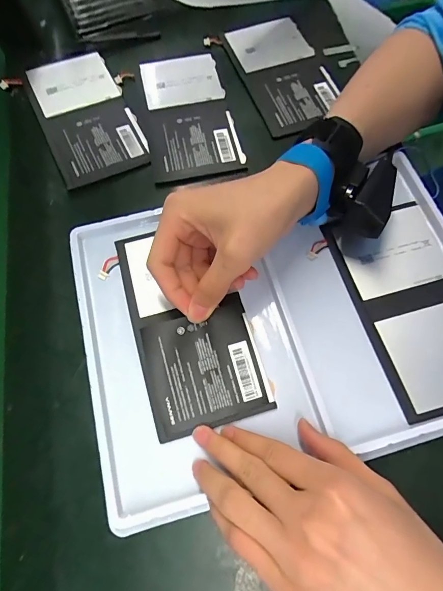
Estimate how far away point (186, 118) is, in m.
0.367
